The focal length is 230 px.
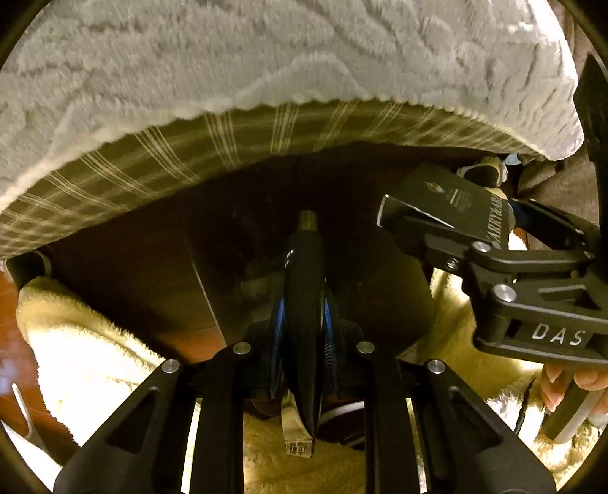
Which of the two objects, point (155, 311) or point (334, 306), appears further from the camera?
point (155, 311)

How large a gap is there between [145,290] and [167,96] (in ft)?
0.739

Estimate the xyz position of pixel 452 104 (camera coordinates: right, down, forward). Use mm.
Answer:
(115, -110, 132)

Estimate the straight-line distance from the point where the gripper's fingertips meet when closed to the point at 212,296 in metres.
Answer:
0.079

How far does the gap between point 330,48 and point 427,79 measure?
0.070m

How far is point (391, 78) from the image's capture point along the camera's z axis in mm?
104

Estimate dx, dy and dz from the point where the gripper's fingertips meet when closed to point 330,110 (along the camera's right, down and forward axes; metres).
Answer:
(0.017, -0.122, 0.003)

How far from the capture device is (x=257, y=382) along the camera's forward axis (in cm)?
6.7

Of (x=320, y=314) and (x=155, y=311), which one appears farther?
(x=155, y=311)

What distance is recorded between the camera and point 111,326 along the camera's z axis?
194mm

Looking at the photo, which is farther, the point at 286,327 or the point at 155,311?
the point at 155,311

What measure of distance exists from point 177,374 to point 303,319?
0.191ft

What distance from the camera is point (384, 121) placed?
163 millimetres

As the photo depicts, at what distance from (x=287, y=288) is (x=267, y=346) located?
36mm

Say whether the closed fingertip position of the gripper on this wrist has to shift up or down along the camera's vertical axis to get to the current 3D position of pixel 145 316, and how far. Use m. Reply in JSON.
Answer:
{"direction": "down", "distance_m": 0.051}

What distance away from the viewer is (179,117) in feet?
0.298

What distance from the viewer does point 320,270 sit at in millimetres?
120

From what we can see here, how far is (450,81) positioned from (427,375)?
0.532 ft

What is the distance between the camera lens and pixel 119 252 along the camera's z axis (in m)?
0.205

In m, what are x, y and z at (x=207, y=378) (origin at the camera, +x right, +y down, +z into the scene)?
(-0.032, 0.043, 0.062)

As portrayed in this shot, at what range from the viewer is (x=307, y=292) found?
4.29 inches

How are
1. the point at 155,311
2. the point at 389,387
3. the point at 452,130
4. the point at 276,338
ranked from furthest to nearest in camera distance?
1. the point at 155,311
2. the point at 452,130
3. the point at 276,338
4. the point at 389,387

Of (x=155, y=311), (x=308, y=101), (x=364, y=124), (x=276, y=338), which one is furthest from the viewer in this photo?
(x=155, y=311)

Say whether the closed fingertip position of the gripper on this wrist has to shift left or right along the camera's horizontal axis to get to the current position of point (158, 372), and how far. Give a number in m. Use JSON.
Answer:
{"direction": "left", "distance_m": 0.051}

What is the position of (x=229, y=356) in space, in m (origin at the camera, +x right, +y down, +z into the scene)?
(-0.027, 0.040, 0.074)

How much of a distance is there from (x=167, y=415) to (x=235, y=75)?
5.05 inches

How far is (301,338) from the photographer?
9.5 cm
